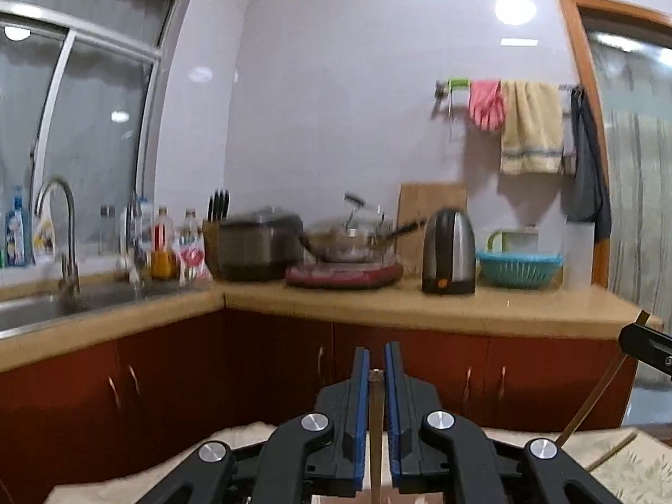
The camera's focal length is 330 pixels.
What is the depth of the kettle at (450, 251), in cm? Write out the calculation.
Real size ≈ 14.0 cm
Endpoints: (423, 250), (475, 252)
Size in the image = √((475 - 423)² + (252 - 250)²) = 52 px
Depth = focal length · real size / size in the image = 330 · 14.0 / 52 = 88.8 cm
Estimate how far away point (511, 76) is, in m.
1.059
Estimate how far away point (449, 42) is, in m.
1.118
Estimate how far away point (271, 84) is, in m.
1.413
